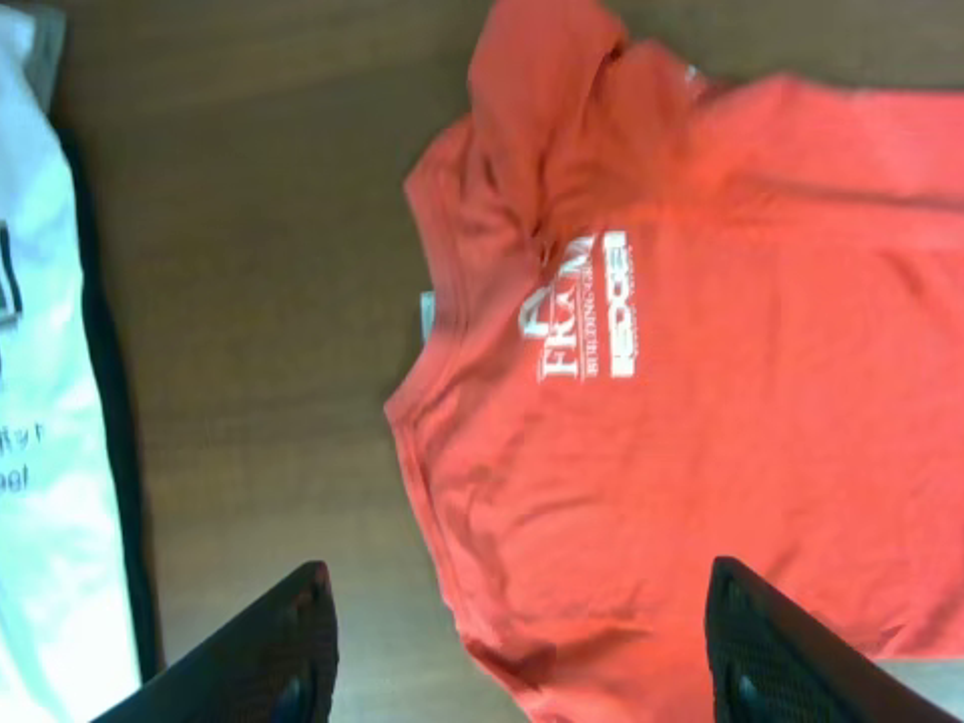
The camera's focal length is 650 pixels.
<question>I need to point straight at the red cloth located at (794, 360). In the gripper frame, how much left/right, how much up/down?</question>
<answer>178 mm right; 116 mm down</answer>
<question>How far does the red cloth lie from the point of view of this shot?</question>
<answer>432 mm</answer>
